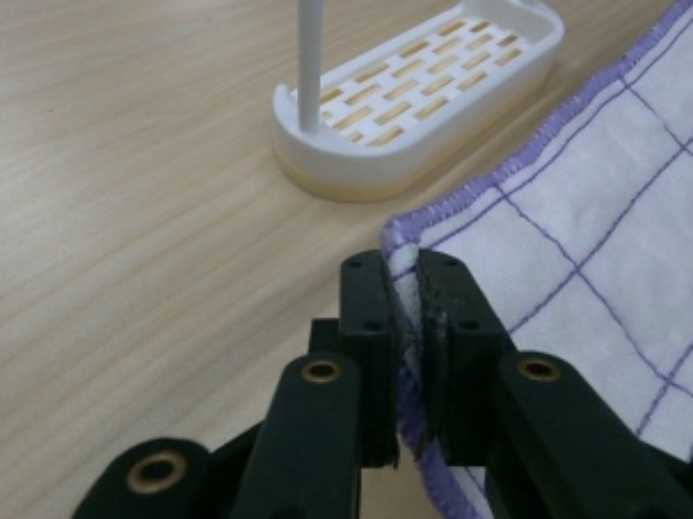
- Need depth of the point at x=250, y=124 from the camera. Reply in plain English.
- 22.5 cm, roughly.
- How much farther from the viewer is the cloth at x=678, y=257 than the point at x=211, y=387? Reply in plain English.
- 2.5 cm.
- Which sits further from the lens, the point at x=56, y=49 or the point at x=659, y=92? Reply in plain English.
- The point at x=56, y=49 is farther.
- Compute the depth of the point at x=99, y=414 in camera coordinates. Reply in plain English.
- It's roughly 14.5 cm from the lens.
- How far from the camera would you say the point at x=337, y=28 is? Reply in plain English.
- The camera is 27.8 cm from the point at x=337, y=28.
